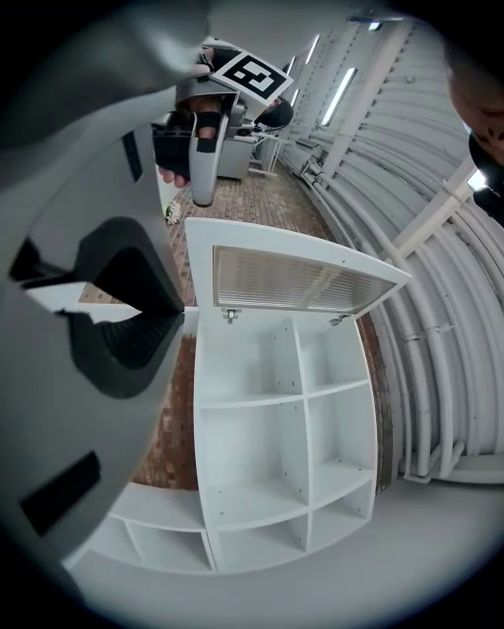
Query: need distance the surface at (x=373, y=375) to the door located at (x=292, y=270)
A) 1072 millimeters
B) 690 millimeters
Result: A
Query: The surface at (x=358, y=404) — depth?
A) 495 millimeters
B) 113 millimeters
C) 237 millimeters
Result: A
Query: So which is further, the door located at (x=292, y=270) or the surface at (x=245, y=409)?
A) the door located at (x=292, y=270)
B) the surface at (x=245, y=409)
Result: B
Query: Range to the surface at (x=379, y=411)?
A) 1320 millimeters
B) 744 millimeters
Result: B
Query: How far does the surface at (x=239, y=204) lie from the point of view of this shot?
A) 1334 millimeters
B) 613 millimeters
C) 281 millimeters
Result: A
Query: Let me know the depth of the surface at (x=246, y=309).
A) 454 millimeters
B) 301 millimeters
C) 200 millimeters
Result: A
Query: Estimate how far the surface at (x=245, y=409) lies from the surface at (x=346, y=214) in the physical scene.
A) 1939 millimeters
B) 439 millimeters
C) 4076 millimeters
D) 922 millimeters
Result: A
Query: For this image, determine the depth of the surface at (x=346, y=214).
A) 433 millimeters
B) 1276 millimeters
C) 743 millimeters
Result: B
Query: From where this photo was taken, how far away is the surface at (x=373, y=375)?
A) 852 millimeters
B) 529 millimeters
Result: A
